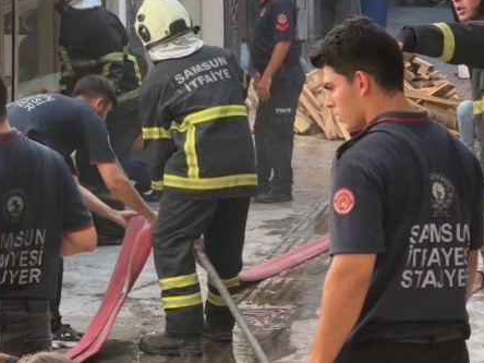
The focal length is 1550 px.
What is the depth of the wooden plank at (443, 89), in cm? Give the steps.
Edges: (427, 93), (455, 89)
Real size ≈ 29.1 cm
Apparent size = √((455 - 427)² + (93 - 89)²) = 28 px
Distance = focal length · real size / apparent size = 1550 · 29.1 / 28 = 1610.9 cm
